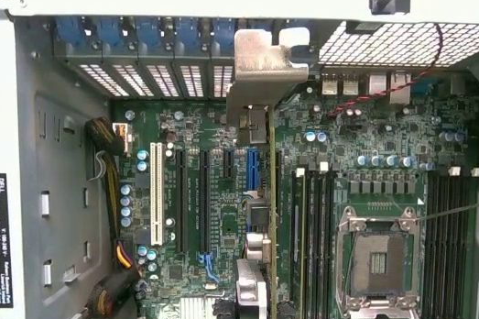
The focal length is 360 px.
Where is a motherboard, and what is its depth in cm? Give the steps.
Pixel: (368, 174)
Opposite edges: (122, 220), (473, 230)
Apparent size = √((473 − 122)² + (230 − 220)²) = 351 px
Physical size ≈ 31.8 cm
Distance = focal length × physical size ÷ apparent size = 360 × 31.8 ÷ 351 = 32.6 cm
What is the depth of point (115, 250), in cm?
29.2
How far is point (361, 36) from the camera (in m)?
0.224
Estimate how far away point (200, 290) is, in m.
0.322
